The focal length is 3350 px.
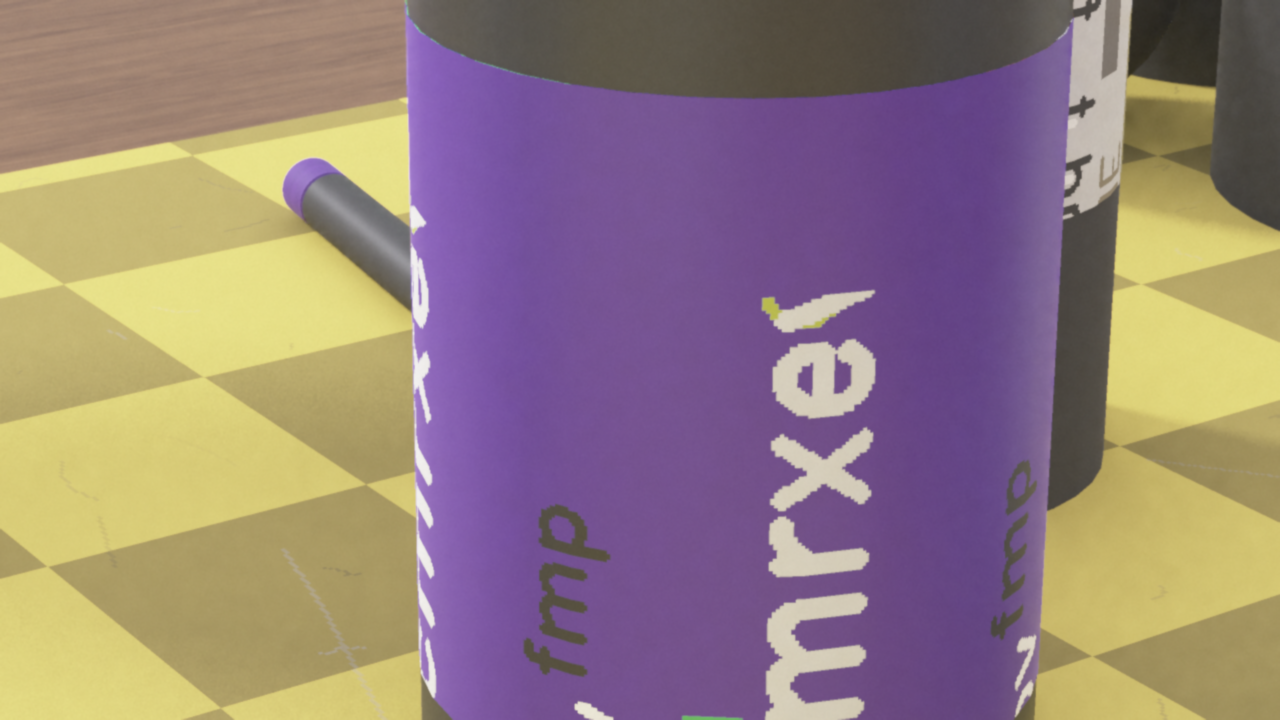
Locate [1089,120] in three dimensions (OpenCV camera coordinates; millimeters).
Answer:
(56, -30, 417)

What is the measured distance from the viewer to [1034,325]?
0.332 m

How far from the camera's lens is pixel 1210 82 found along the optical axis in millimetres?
609

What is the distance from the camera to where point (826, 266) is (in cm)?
31.2

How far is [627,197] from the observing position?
310 millimetres

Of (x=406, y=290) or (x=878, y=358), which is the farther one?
(x=406, y=290)

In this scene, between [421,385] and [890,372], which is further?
[421,385]

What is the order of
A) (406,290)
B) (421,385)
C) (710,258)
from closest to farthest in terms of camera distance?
(710,258) < (421,385) < (406,290)

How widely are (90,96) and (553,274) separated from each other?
265.6 cm

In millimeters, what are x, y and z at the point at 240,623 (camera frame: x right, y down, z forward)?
(-48, 32, 402)

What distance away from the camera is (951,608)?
1.090 ft

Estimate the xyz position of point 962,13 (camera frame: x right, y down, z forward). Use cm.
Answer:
(3.0, -3.2, 30.9)

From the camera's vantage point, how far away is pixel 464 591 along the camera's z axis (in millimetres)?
339

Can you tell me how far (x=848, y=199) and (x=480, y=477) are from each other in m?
0.049

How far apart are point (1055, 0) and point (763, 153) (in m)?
0.035

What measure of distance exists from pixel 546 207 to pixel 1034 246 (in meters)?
0.049

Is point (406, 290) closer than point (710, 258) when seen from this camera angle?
No

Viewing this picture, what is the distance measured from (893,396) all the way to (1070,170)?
10.5 cm

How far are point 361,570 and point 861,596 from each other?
0.106m

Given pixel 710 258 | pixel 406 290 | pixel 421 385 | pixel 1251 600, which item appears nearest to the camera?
pixel 710 258

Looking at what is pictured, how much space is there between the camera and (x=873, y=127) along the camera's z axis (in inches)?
12.13

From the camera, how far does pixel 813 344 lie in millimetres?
314

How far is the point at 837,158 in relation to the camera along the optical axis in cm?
30.8
